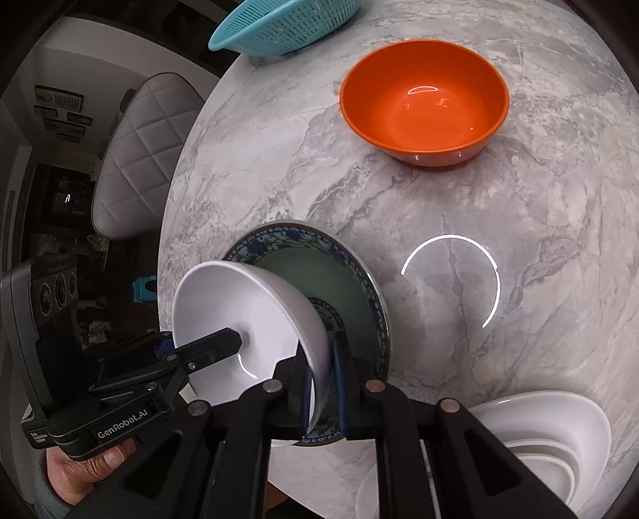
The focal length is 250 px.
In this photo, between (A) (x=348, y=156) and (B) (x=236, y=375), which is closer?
(B) (x=236, y=375)

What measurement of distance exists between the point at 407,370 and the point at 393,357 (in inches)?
0.54

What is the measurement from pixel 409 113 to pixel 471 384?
0.20 metres

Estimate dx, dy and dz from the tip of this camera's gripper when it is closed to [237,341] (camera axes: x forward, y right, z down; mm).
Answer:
(28, -58, 9)

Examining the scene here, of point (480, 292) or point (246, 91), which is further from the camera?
point (246, 91)

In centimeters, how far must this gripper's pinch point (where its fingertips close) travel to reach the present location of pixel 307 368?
3.5

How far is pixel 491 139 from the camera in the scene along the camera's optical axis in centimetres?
12.6

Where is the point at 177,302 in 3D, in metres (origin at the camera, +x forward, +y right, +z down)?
(0.140, -0.093, 0.018)

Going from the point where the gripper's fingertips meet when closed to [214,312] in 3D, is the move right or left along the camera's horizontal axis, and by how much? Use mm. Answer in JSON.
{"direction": "left", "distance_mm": 75}

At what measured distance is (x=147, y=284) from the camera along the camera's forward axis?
69.08 inches

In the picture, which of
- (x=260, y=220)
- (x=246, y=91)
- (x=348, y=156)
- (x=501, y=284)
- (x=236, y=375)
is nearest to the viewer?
(x=501, y=284)

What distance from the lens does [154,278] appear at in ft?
5.74

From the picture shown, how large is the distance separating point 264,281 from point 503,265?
14.3 cm

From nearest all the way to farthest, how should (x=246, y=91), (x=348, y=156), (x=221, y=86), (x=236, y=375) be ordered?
1. (x=236, y=375)
2. (x=348, y=156)
3. (x=246, y=91)
4. (x=221, y=86)

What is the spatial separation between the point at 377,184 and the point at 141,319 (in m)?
2.61

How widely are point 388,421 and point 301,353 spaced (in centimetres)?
5.1

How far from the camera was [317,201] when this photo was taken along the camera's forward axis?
19.8 cm

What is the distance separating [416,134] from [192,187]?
30.6 centimetres

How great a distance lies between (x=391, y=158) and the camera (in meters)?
0.17

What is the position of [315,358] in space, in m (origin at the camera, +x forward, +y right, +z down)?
(0.101, -0.002, 0.036)

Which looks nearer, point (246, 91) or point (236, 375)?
point (236, 375)

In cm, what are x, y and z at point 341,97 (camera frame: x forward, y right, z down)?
(13.2, 1.4, -11.9)

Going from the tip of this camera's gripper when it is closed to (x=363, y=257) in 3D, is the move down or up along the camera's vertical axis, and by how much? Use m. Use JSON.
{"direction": "up", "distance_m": 0.049}

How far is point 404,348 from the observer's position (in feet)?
0.51

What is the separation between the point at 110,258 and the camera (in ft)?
6.72

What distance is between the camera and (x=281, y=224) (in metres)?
0.15

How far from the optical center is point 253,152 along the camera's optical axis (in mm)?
246
